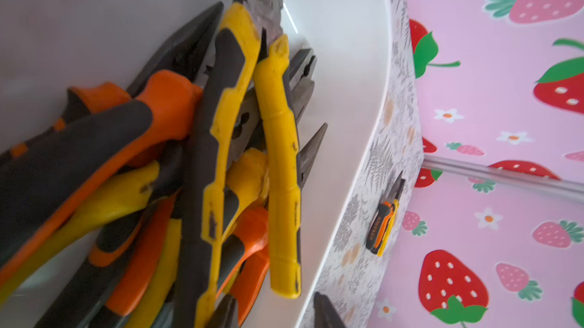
Distance and direction, both horizontal and vertical, from the gripper's aim to the yellow-handled pliers? Answer in millimetres.
left: 11 / up: 89

What's the camera depth reading for the yellow-handled pliers? Answer in millimetres. Number only.
87

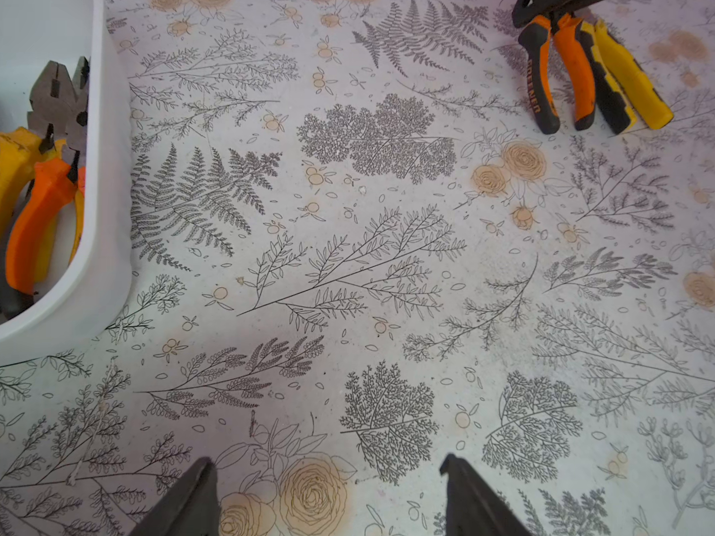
Distance and direction, both horizontal and vertical, from the gripper's aim to the white storage box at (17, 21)? Answer in millimetres.
left: 229 / up: 136

What's the camera depth reading for the white storage box? Answer in millimetres. Number only.
235

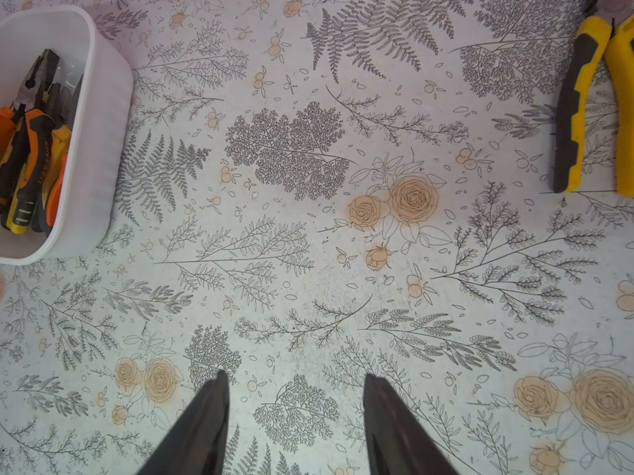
Distance and direction, both horizontal and vertical, from the gripper's aim to the yellow-handled pliers? Answer in millimetres.
right: 227 / up: 115

What's the camera depth reading for the yellow-handled pliers? Answer in millimetres. Number only.
211

